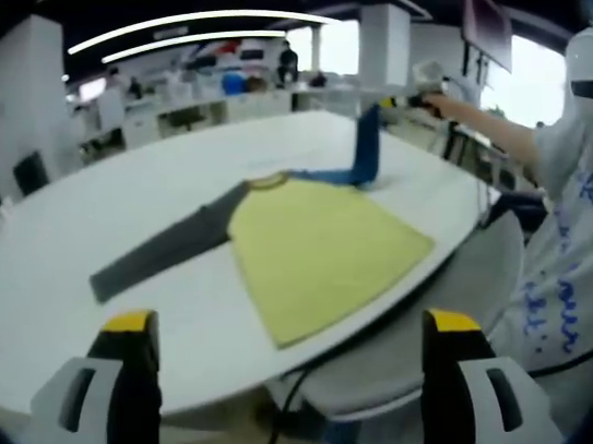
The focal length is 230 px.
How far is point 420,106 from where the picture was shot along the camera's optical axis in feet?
1.42

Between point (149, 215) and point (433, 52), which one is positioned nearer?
point (149, 215)

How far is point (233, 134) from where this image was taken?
39.19 inches

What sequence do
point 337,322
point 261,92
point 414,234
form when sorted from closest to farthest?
point 337,322 < point 414,234 < point 261,92

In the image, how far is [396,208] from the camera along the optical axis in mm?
537

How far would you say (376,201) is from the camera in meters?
0.56

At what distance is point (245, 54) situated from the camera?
418.4 cm

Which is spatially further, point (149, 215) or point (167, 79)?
point (167, 79)

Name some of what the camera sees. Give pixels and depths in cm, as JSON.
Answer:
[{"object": "yellow raglan shirt", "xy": [319, 250], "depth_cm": 42.4}, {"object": "blue sleeve", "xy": [366, 153], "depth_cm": 59.8}]

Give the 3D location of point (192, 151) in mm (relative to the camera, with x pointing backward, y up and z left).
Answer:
(-843, 287, 419)

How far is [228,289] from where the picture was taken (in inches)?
13.86

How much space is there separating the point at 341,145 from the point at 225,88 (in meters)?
2.10

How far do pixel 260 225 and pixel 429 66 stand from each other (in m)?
0.52

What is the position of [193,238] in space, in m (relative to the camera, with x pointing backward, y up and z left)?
(-0.442, -0.034, 0.209)

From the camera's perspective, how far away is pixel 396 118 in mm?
3170

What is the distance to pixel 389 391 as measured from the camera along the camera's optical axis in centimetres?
12.7

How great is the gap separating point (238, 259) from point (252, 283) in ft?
0.20

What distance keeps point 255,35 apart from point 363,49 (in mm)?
3658
